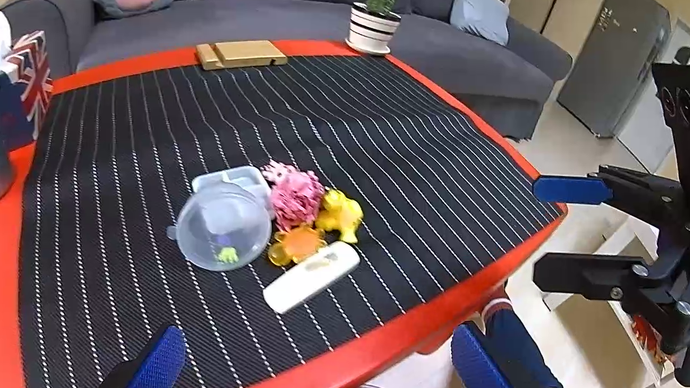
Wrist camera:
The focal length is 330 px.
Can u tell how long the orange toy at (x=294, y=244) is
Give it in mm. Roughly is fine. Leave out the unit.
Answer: 42
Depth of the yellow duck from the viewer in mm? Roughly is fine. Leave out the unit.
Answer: 247
